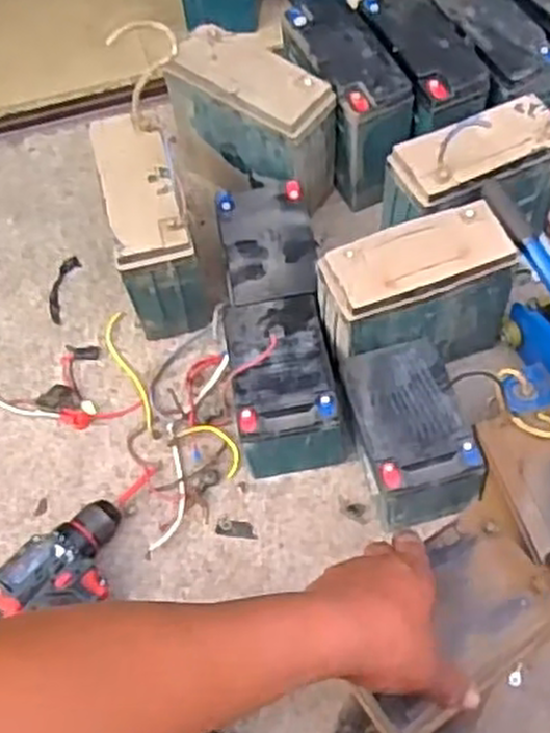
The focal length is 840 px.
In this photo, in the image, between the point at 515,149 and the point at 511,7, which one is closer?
the point at 515,149

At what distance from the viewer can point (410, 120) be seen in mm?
940

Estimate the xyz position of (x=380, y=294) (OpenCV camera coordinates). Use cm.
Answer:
(9.7, -6.5, 77.0)

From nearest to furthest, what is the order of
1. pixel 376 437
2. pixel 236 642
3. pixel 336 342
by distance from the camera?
1. pixel 236 642
2. pixel 376 437
3. pixel 336 342

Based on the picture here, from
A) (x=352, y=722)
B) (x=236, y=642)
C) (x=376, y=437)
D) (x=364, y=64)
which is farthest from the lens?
(x=364, y=64)

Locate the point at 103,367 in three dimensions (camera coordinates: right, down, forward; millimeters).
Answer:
(-193, 2, 957)

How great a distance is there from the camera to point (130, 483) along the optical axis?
2.873ft

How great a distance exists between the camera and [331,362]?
843 mm

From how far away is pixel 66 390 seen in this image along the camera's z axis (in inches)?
37.06

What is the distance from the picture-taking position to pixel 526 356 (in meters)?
0.867

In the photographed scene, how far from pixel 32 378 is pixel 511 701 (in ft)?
1.990

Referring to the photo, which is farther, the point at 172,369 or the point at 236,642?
the point at 172,369

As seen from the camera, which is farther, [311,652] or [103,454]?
[103,454]

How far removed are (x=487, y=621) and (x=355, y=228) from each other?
22.70 inches

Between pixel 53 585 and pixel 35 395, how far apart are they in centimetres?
25.7

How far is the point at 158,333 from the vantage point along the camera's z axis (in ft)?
3.139

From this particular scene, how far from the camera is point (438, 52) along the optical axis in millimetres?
926

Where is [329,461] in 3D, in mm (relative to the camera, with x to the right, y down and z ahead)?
(56, 97, 851)

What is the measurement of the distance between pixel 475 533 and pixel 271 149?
0.518 m

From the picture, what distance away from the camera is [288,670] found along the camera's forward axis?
16.12 inches

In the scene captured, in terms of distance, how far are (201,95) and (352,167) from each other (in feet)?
0.613

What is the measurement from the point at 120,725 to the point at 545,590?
33.7cm

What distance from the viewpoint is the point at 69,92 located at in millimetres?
1193
